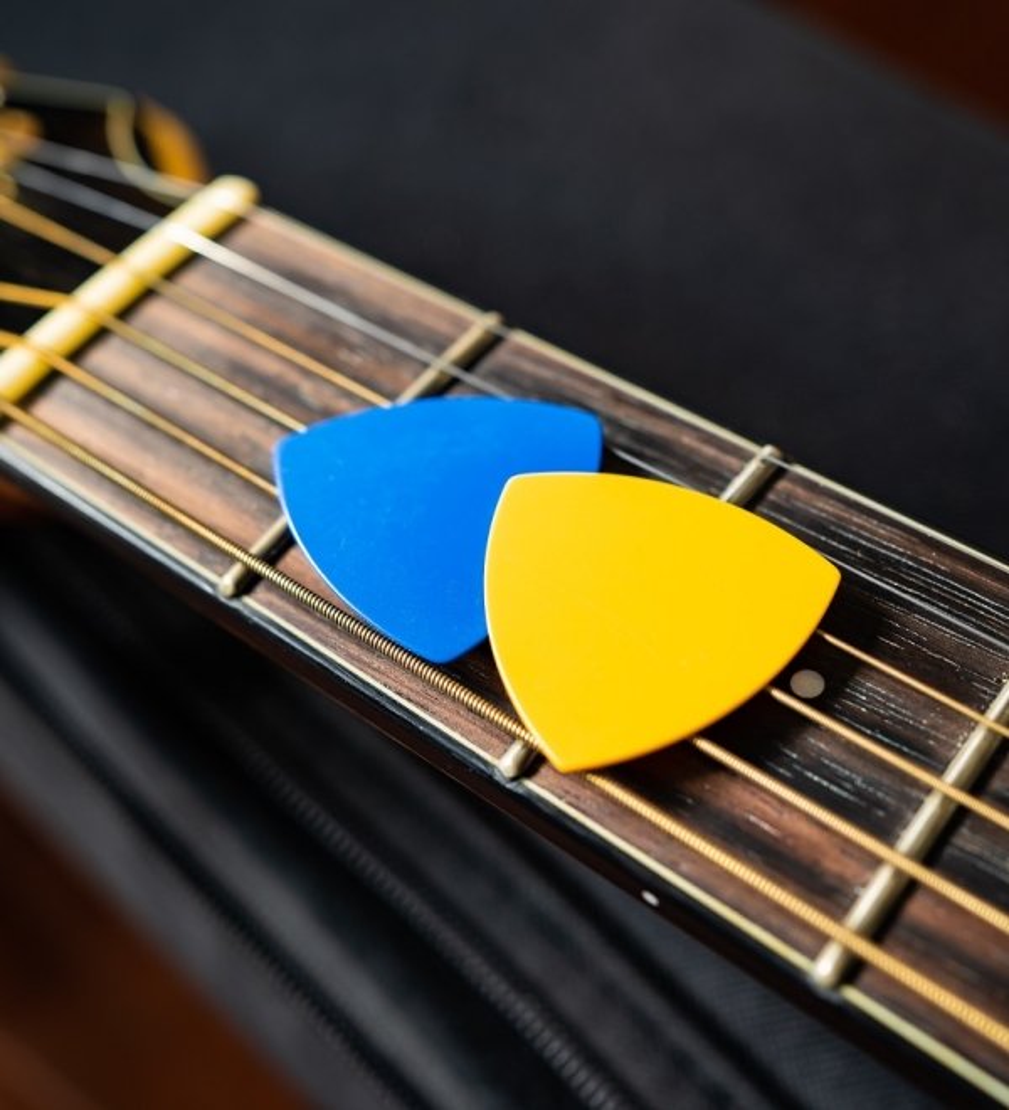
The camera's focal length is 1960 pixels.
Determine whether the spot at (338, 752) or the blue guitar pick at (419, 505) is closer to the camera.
the blue guitar pick at (419, 505)

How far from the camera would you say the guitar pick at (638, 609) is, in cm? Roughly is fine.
16 cm

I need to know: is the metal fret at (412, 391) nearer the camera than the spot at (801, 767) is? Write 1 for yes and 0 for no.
0

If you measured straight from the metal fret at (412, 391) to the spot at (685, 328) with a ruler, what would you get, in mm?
53 mm

